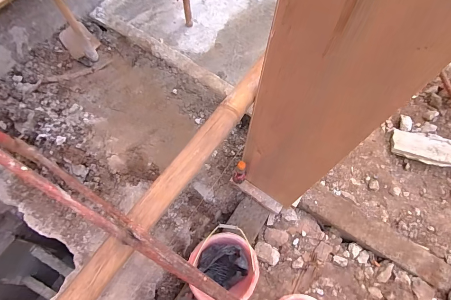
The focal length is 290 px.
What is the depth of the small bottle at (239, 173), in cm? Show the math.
Edges: (244, 161), (236, 183)
Actual span ≈ 10.4 cm
Span in the image = √((244 − 236)² + (183 − 161)²) = 23 px
Distance from the camera = focal length × actual span / span in the image = 290 × 10.4 / 23 = 131.1 cm
